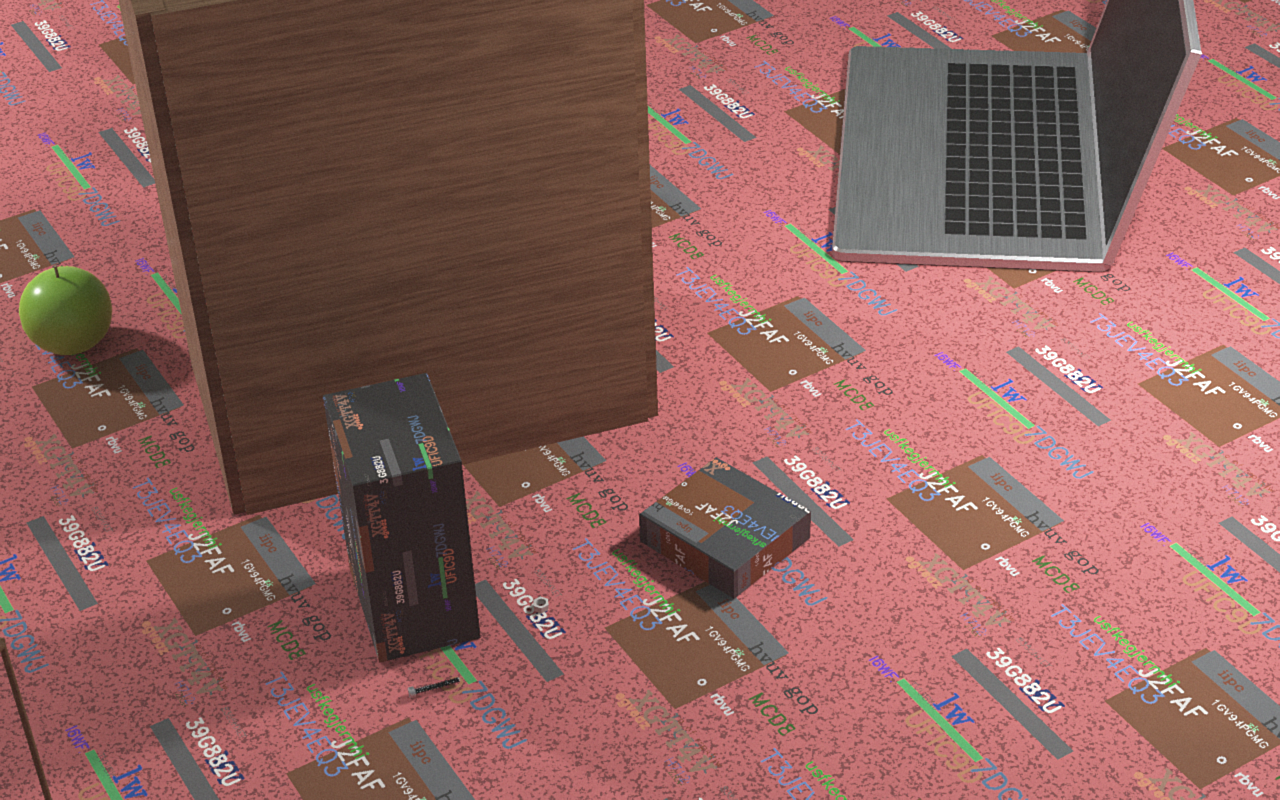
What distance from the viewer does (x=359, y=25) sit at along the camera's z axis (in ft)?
4.46

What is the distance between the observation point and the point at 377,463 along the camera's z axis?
136.5cm

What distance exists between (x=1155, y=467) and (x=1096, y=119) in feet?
1.39

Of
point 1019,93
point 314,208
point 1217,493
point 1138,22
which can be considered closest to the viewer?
point 314,208

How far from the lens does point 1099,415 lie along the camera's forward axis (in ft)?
5.31

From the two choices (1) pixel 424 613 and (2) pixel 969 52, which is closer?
(1) pixel 424 613

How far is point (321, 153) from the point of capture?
1406 mm

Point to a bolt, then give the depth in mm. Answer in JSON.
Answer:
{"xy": [426, 688], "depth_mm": 1421}

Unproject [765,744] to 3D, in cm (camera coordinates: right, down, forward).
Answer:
(7.8, 21.3, 138.3)

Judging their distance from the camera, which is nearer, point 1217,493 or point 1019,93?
point 1217,493

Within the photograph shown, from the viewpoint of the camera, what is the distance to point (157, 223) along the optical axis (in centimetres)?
184.7

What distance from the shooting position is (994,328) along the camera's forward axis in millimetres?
1702

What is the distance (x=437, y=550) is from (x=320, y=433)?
180 millimetres

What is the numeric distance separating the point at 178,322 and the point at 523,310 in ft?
1.15

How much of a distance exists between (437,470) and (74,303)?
0.45m

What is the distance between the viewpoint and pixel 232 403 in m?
1.50

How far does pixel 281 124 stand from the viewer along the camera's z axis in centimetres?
138.5

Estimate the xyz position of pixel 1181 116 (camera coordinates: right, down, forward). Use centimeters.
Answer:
(46.6, -24.4, 192.5)
